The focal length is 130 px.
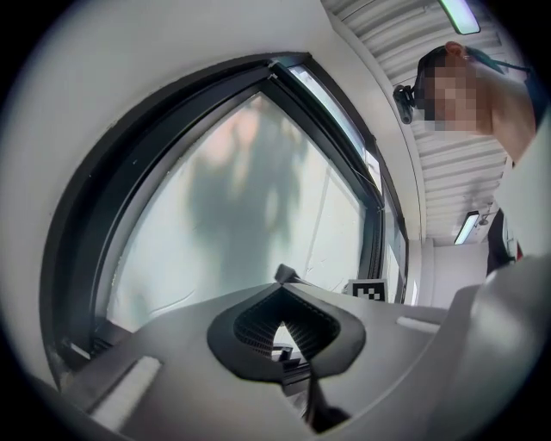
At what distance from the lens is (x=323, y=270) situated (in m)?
0.419

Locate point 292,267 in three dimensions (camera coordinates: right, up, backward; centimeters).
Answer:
(4.2, -13.5, -34.4)

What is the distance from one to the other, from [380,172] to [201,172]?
3.693 ft

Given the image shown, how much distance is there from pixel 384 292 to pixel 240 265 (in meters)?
0.275

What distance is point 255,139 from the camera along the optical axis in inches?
12.81

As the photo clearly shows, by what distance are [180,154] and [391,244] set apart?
197.6 cm

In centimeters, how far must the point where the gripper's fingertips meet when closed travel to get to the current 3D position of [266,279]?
21.0

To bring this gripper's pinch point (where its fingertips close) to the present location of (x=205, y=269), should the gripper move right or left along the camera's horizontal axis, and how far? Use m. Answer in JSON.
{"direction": "left", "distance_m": 0.147}

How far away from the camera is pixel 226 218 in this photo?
262mm

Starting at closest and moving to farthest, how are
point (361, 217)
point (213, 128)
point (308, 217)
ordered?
point (213, 128), point (308, 217), point (361, 217)

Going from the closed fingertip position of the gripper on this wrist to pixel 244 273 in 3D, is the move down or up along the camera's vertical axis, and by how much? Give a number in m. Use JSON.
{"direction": "down", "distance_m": 0.067}

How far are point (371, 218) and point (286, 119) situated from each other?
2.232 feet

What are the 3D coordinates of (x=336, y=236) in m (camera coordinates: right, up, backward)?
(0.234, -0.071, -0.485)

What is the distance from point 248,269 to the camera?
0.274 metres

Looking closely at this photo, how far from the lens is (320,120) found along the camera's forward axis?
378mm

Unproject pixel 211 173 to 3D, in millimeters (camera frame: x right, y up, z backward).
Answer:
(-140, 96, -252)

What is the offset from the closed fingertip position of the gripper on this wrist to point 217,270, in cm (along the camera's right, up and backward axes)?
(-12.7, -5.0, -12.7)

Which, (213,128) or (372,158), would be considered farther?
(372,158)

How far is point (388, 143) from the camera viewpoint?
0.974 meters

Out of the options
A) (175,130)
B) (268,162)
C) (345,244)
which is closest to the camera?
(175,130)

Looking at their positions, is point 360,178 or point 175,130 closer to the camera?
point 175,130

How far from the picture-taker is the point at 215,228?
24.7 cm

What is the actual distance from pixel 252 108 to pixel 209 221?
372mm

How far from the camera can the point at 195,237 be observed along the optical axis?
223 mm

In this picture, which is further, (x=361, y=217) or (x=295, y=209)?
(x=361, y=217)

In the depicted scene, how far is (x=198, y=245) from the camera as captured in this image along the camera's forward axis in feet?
0.734

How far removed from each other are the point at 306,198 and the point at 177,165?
35.4 centimetres
